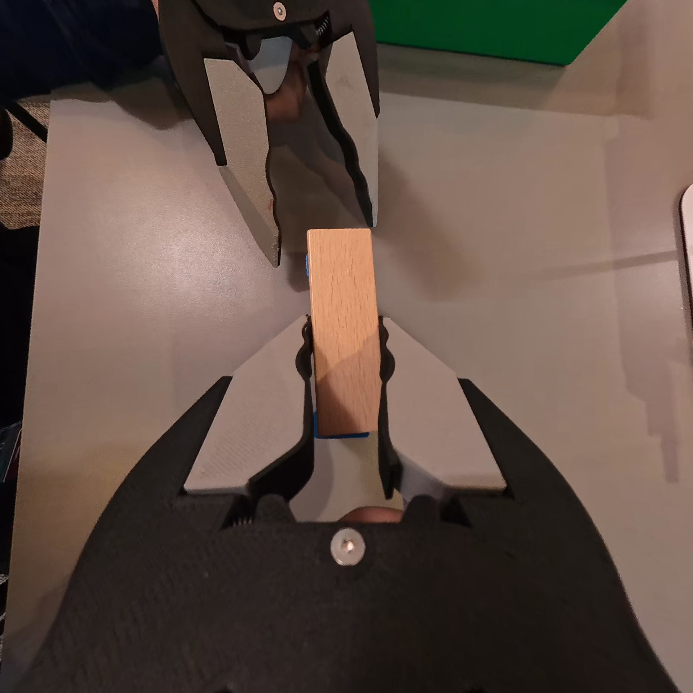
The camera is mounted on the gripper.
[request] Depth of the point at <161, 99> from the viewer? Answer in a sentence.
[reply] The point at <161, 99> appears at a camera distance of 0.232 meters.
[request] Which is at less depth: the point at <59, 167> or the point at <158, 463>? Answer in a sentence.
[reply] Of the point at <158, 463> and the point at <59, 167>, the one nearer the lens is the point at <158, 463>.
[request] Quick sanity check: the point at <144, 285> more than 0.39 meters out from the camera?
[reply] no
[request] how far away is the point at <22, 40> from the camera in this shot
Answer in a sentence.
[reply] From the viewpoint of this photo, the point at <22, 40> is 0.199 meters away.
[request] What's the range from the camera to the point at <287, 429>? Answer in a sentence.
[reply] As far as I can tell, the point at <287, 429> is 0.076 meters from the camera.
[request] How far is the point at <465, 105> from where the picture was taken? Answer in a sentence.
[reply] The distance from the camera to the point at <465, 105> is 0.248 meters.
